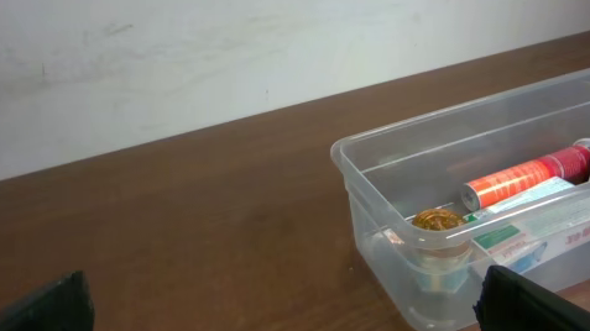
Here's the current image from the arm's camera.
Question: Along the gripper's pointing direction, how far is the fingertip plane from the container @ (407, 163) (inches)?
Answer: 9.6 in

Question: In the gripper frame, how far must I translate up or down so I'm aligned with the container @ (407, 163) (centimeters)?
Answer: 9.7 cm down

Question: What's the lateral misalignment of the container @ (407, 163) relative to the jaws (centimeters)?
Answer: 10.5 cm to the right

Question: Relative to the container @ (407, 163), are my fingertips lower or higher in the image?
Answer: lower

